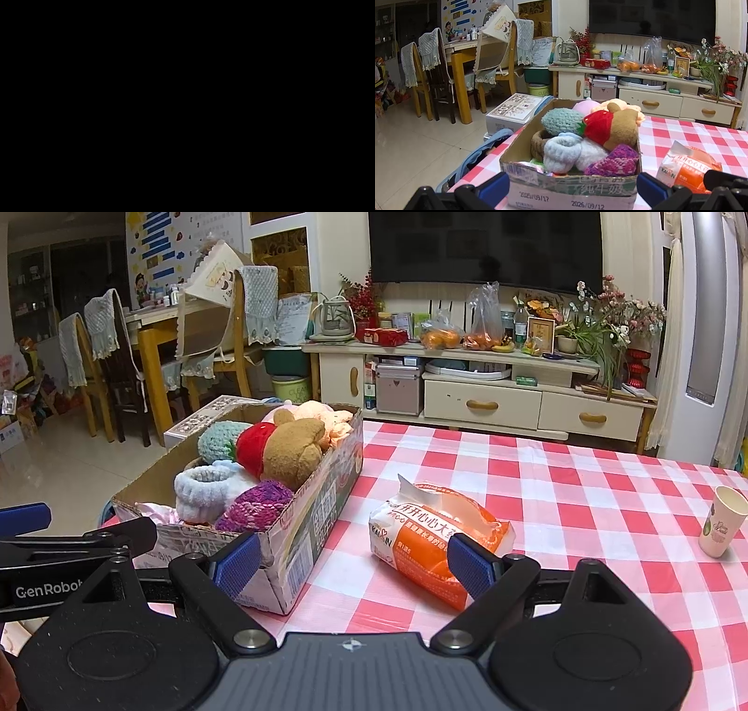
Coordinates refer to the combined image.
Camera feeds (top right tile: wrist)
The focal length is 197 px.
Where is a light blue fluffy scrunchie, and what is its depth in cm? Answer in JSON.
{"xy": [561, 152], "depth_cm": 29.1}
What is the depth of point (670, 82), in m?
1.370
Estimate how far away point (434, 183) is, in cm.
90.6
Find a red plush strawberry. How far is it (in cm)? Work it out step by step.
Location: (598, 125)
Edges: (584, 117), (637, 135)
Apparent size = sqrt((637 - 584)^2 + (135 - 117)^2) = 56 px
True size ≈ 9.2 cm
Depth = focal length * true size / apparent size = 197 * 9.2 / 56 = 32.4 cm
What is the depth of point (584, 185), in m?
0.238
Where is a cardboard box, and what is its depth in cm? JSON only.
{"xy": [572, 197], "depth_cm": 25.6}
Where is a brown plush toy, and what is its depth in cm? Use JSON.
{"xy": [621, 127], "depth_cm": 29.9}
